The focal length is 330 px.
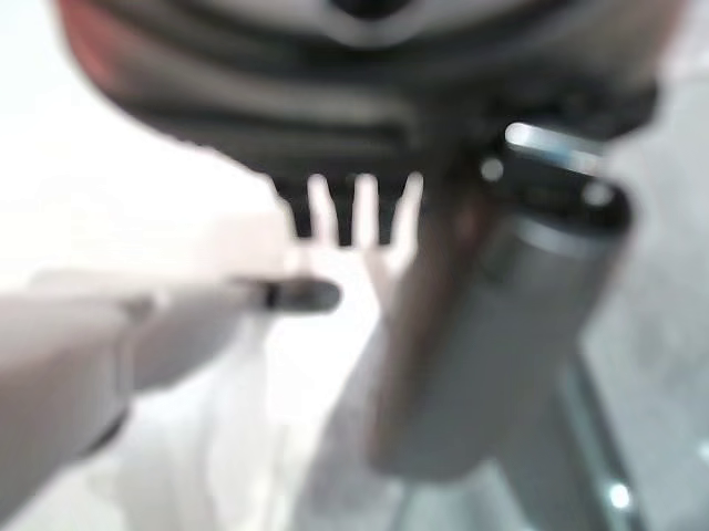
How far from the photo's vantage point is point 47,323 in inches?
5.53

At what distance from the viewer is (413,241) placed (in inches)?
2.84

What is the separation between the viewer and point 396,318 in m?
0.084

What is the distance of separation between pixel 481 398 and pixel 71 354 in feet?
0.519

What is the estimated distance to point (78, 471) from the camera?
1.399ft

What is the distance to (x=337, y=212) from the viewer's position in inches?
6.94

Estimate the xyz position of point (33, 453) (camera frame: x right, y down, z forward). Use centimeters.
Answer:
(-11.7, 6.1, 11.5)

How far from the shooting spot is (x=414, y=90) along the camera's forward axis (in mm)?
47

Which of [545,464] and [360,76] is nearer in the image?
[360,76]

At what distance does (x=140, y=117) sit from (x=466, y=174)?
0.170 ft

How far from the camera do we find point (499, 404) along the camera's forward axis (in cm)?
7.2

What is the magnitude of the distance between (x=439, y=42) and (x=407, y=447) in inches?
3.65

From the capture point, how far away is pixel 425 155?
6.0cm

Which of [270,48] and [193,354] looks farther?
[193,354]

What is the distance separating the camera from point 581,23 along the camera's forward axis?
42 mm

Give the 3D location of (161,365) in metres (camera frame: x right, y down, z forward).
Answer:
(-0.132, 0.054, 0.211)

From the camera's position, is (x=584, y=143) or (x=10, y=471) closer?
(x=584, y=143)

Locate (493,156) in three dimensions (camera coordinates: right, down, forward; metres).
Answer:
(0.020, -0.020, 0.055)

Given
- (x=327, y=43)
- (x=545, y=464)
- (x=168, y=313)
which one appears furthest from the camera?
(x=168, y=313)

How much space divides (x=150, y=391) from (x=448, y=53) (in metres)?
0.244

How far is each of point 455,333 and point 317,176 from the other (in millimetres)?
44

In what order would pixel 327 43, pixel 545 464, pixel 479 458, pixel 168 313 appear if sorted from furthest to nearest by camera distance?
1. pixel 168 313
2. pixel 545 464
3. pixel 479 458
4. pixel 327 43

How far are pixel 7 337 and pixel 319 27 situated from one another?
0.530 feet
